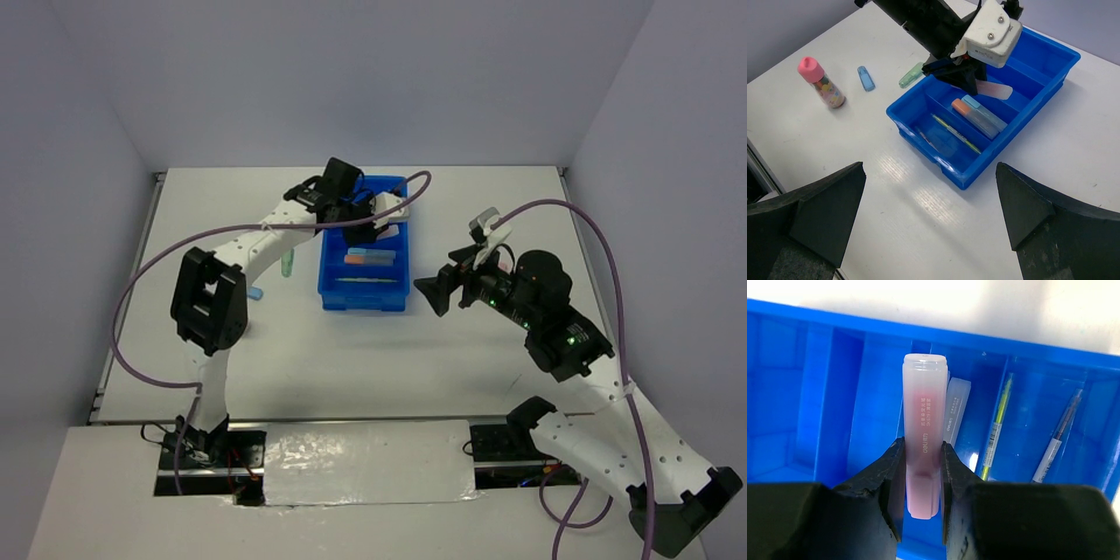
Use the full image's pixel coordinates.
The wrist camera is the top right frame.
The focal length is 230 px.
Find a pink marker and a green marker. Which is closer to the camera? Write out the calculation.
Pink marker: at (994, 91), depth ≈ 35.2 cm
Green marker: at (911, 74), depth ≈ 56.1 cm
Compare the depths: 35.2 < 56.1
Answer: pink marker
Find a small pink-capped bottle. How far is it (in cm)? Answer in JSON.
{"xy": [821, 81], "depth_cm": 47.4}
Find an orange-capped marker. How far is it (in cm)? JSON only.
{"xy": [960, 108], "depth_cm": 48.1}
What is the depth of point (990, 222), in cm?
39.1
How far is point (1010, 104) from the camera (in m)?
0.494
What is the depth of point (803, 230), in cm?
8.3
